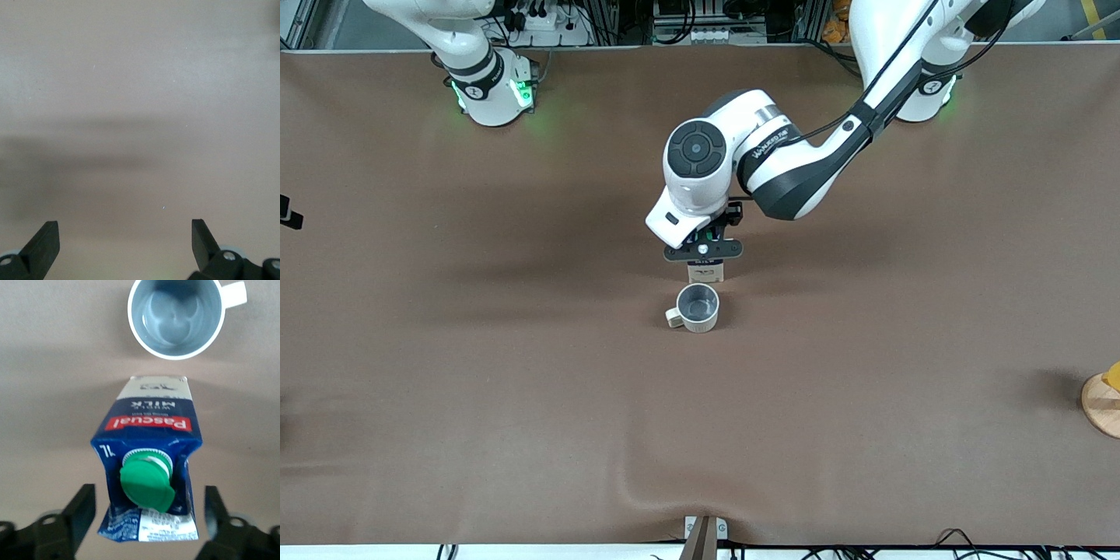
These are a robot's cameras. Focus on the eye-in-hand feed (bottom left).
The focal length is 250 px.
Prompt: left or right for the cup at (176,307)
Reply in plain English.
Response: To bring the tool in line with the cup at (176,307), nudge it right.

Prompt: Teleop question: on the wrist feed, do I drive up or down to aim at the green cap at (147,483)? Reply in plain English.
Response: To be aimed dead at the green cap at (147,483), I should move in my camera view up.

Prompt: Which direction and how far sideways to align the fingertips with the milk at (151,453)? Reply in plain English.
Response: With respect to the gripper tips, the lateral displacement of the milk at (151,453) is 0.2 cm right.

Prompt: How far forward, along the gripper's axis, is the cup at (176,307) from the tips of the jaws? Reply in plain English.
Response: To be level with the cup at (176,307), the gripper must still advance 14.6 cm.

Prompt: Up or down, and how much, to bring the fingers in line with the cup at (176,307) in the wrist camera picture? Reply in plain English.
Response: In the wrist view, the vertical jog that puts the tool tip in line with the cup at (176,307) is 17.5 cm up.

